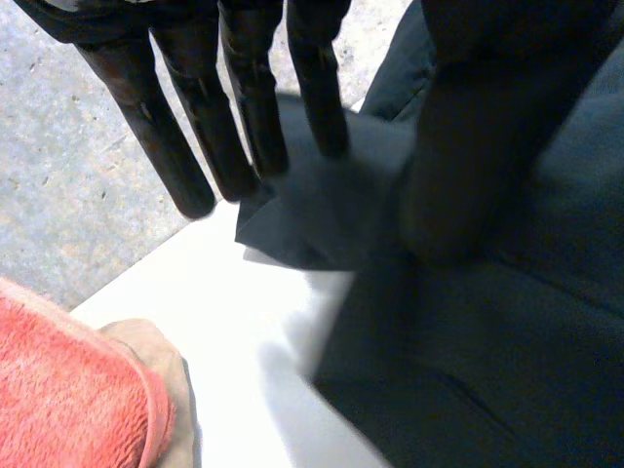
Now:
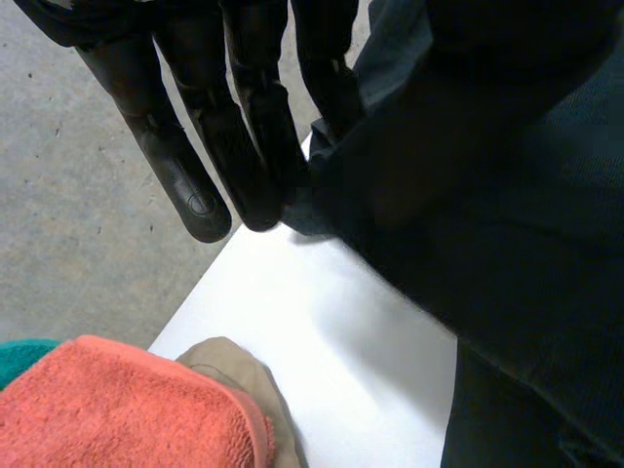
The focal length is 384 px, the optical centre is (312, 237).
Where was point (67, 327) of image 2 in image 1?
out of view
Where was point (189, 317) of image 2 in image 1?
[115, 296]
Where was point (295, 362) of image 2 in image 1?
[217, 360]
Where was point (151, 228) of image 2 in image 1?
[103, 195]
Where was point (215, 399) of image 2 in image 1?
[120, 373]
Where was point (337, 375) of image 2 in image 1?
[258, 381]
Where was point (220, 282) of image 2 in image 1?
[160, 268]
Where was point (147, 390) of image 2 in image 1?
[45, 348]
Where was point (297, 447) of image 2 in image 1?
[195, 446]
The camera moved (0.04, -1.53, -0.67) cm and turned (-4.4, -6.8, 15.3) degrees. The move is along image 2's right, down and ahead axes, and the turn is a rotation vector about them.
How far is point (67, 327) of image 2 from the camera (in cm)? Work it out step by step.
Match in image 1: out of view, so can't triangulate
Depth by eye ~ 51.9 cm
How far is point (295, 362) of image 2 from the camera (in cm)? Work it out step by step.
Match in image 1: (217, 360)
Lens distortion: small
Corrected for the turn = (217, 360) rotated by (4.4, 6.8, -15.3) degrees = (296, 341)
Disparity in y = 341 - 362 = -21 px
Pixels from centre = 341 - 237 = 104 px
Depth = (focal length * move down - pixels from centre * move ahead) / disparity = (384 * (-1.53) - 104 * (-0.67)) / (-21) = (-587.52 - (-69.68)) / (-21) = -517.84 / (-21) = 24.7 cm
